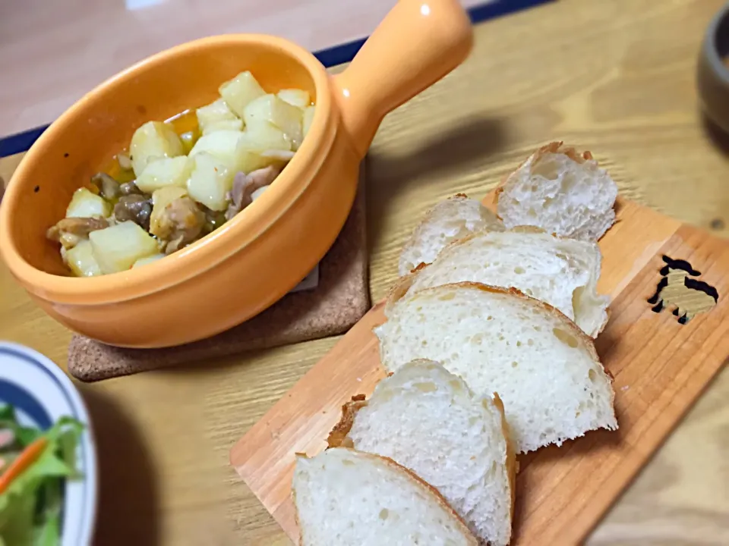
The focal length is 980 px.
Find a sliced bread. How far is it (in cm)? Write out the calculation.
Position in the image: (504, 356)
Endpoints: (390, 299), (613, 412)
Apparent size = √((613 − 390)² + (412 − 299)²) = 250 px
Actual size ≈ 10.0 cm
Depth = focal length × actual size / apparent size = 980 × 10.0 / 250 = 39.2 cm
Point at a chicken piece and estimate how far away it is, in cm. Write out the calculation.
Position in the image: (74, 230)
Endpoints: (46, 237), (107, 221)
Apparent size = √((107 − 46)² + (237 − 221)²) = 63 px
Actual size ≈ 2.9 cm
Depth = focal length × actual size / apparent size = 980 × 2.9 / 63 = 45.1 cm
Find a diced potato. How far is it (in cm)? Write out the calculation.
Position in the image: (121, 246)
Endpoints: (69, 251), (156, 240)
Apparent size = √((156 − 69)² + (251 − 240)²) = 88 px
Actual size ≈ 3.9 cm
Depth = focal length × actual size / apparent size = 980 × 3.9 / 88 = 43.4 cm
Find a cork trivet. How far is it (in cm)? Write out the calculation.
Position in the image: (264, 327)
Endpoints: (80, 379), (367, 274)
Apparent size = √((367 − 80)² + (379 − 274)²) = 306 px
Actual size ≈ 14.3 cm
Depth = focal length × actual size / apparent size = 980 × 14.3 / 306 = 45.8 cm
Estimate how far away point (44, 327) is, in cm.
50.7
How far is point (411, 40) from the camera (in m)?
0.43
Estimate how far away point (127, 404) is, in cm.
46.0
